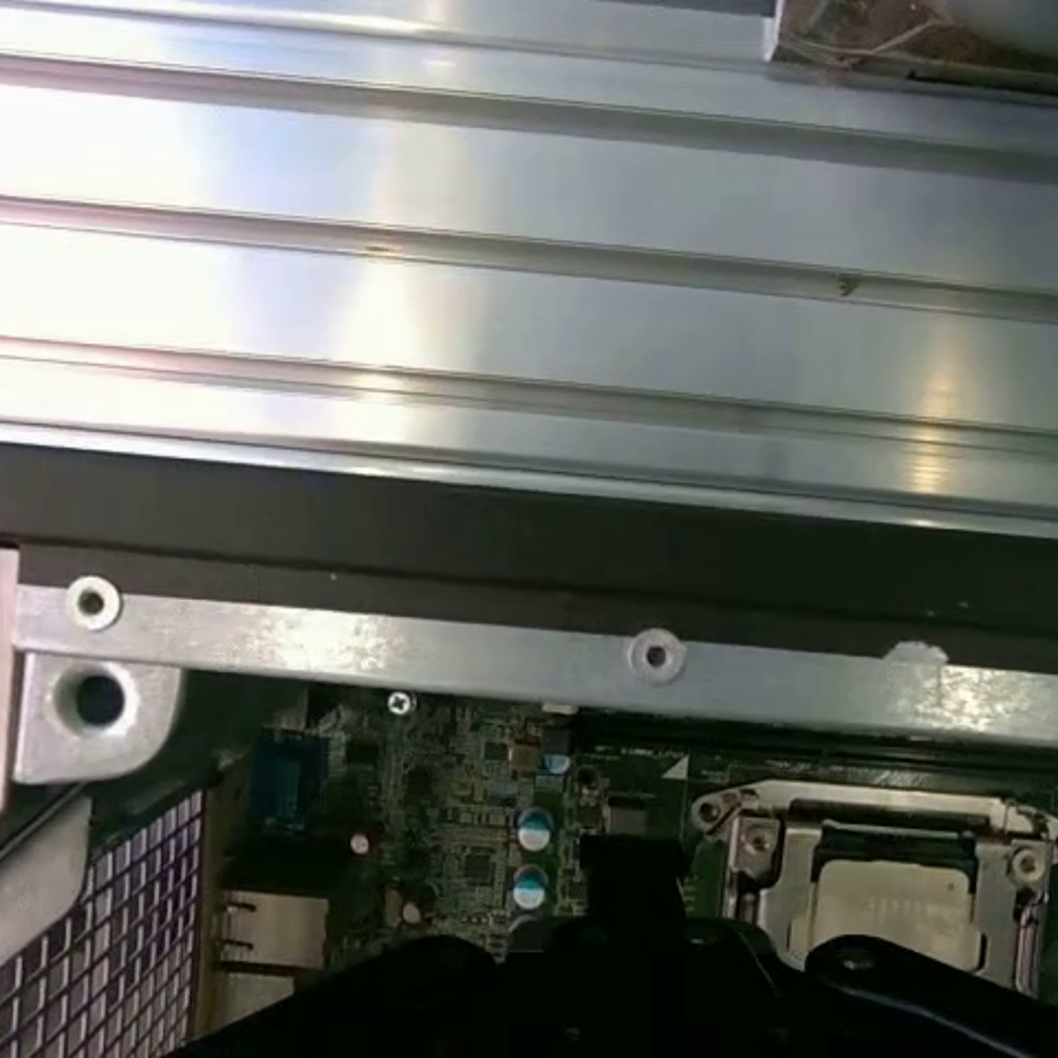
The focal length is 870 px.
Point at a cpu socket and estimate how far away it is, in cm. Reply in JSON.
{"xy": [940, 876], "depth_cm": 22.3}
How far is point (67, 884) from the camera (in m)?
0.093
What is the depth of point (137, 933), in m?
0.165
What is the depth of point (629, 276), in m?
0.254
